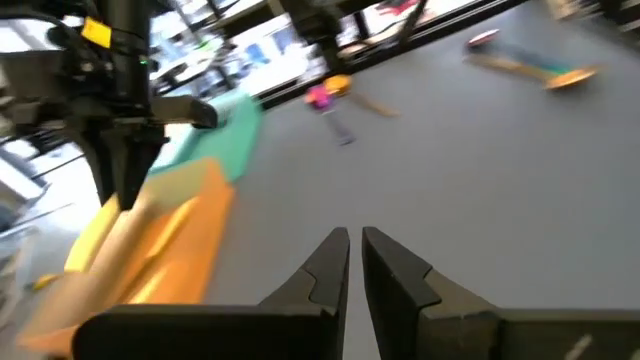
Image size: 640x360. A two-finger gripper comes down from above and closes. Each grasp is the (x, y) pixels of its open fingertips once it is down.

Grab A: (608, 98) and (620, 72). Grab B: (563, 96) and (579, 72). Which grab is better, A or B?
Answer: B

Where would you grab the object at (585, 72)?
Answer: [[548, 82], [598, 84]]

